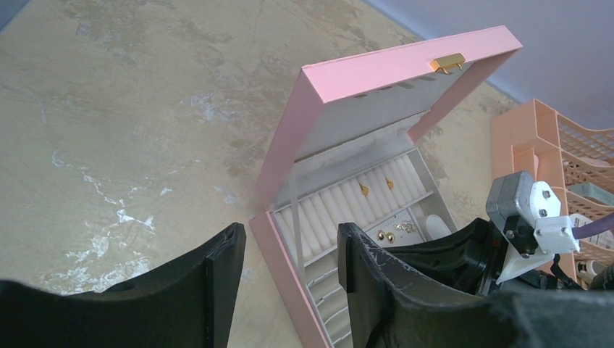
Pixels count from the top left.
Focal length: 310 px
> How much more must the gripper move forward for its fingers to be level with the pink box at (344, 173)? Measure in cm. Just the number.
16.5
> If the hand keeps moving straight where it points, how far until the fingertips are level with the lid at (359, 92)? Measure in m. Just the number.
0.079
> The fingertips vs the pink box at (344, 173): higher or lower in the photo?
lower
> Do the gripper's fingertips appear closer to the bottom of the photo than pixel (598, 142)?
yes
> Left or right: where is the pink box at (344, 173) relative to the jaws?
right
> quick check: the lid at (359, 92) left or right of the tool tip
right
